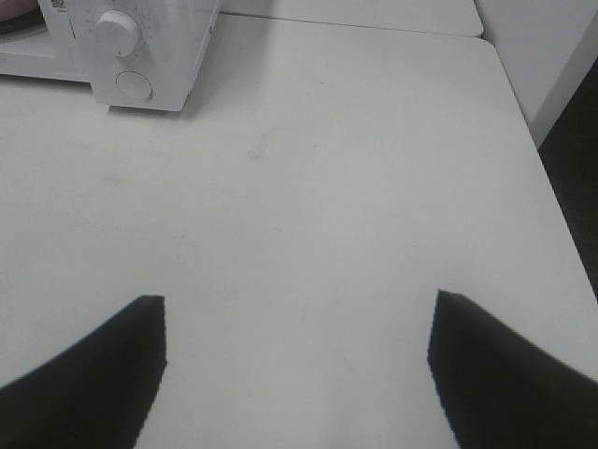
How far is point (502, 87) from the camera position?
2.031ft

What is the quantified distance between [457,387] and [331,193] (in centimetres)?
37.5

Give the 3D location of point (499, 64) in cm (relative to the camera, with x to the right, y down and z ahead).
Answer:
(27.9, -19.8, 65.5)

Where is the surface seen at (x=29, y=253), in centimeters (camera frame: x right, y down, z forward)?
(-23.3, 4.1, 40.7)

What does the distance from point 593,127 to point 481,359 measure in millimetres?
1861

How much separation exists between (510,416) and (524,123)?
22.23 inches

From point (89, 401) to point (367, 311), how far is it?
33.3 cm

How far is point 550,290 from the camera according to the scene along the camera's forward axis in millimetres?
422

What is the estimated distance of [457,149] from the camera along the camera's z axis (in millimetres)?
534

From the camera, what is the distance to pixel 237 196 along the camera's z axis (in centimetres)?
46.4

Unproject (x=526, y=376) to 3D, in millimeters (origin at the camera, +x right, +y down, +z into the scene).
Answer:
(38, 29, 79)

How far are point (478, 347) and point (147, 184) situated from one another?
0.419 m

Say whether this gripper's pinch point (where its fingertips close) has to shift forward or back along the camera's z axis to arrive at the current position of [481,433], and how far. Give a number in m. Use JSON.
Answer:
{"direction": "back", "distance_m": 0.025}

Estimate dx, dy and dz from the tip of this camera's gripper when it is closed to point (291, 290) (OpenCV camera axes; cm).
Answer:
(-0.6, 4.1, 28.0)

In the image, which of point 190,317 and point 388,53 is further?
point 388,53

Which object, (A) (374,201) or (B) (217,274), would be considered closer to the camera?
(B) (217,274)

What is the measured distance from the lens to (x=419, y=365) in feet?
1.205

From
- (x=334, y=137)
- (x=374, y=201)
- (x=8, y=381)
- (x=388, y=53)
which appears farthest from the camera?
(x=388, y=53)

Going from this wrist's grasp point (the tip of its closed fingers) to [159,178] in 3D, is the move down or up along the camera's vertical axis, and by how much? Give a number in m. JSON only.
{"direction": "up", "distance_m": 0.060}

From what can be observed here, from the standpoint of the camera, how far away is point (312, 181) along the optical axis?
485mm

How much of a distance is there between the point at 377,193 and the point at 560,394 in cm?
41.2

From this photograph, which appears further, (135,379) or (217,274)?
(217,274)

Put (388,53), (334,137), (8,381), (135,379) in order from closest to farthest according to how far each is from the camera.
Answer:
(135,379), (8,381), (334,137), (388,53)

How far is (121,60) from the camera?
1.530 ft

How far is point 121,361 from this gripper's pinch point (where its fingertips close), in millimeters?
45

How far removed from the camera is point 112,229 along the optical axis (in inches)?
16.86

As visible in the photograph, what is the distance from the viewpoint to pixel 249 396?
0.343 meters
